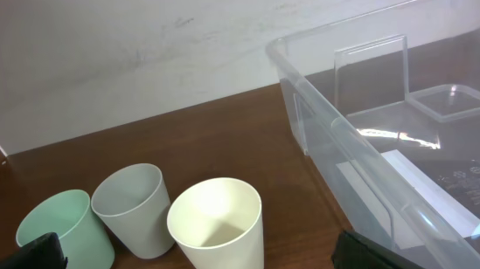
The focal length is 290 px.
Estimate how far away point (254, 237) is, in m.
0.22
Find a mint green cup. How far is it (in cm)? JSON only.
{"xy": [62, 216], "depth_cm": 32.5}
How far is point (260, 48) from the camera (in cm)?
57.3
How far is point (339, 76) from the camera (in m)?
0.41
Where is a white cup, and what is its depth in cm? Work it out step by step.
Position in the image: (129, 196)
Endpoints: (111, 174), (173, 241)
Span in pixels = √((173 - 111)² + (241 - 174)²) = 91 px
Actual span ≈ 10.1 cm
Depth = focal length × actual span / span in pixels = 290 × 10.1 / 91 = 32.2 cm
